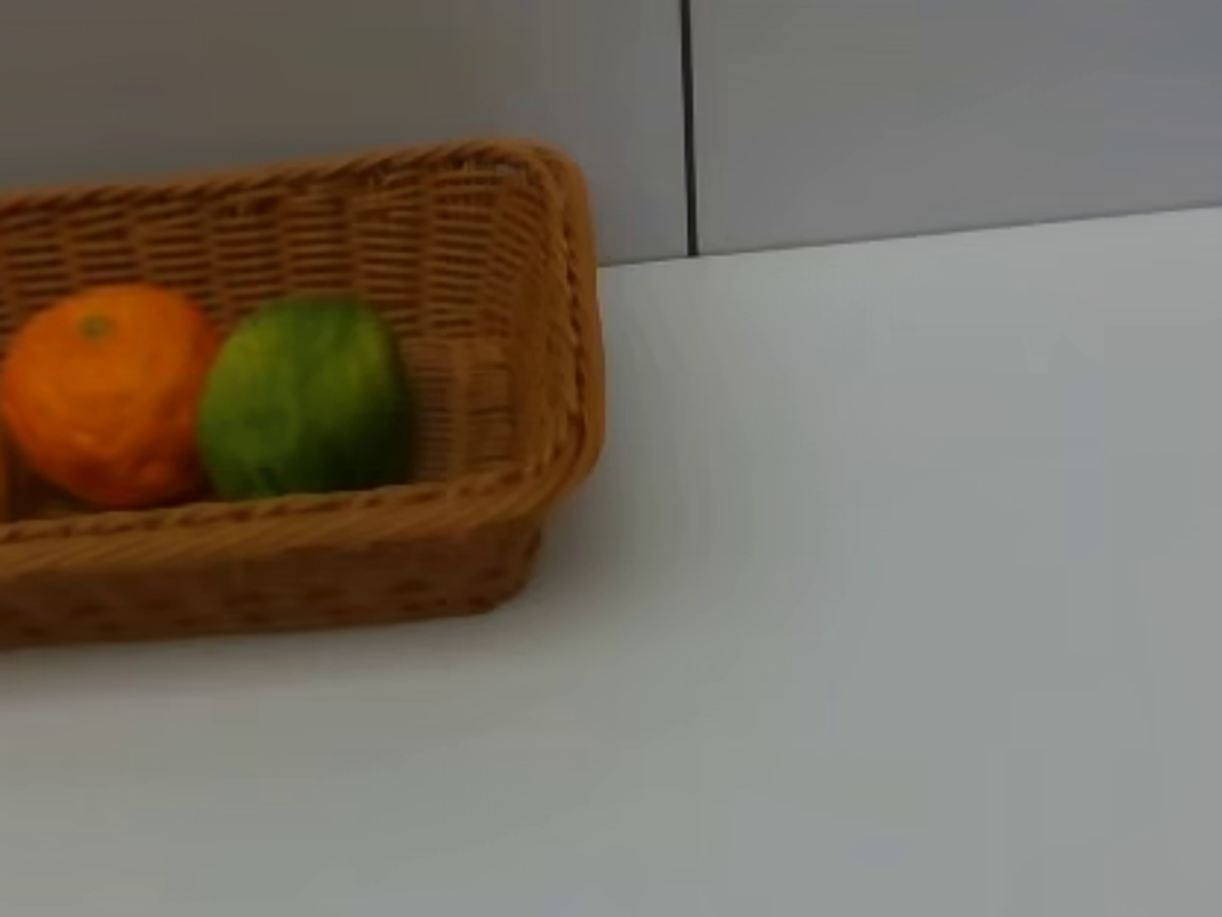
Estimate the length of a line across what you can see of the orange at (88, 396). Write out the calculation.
Real span ≈ 6.2 cm
Endpoints: (1, 396), (198, 396)
Span in pixels = 198 - 1 = 197 px
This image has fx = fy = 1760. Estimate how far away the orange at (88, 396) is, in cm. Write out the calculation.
Distance = focal length × real span / span in pixels = 1760 × 6.2 / 197 = 55.4 cm
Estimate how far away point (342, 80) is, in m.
0.61
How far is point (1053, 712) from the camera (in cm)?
49.4
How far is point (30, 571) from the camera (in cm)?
48.9
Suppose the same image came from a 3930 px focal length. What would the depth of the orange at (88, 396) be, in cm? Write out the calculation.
Distance = focal length × real span / span in pixels = 3930 × 6.2 / 197 = 123.7 cm
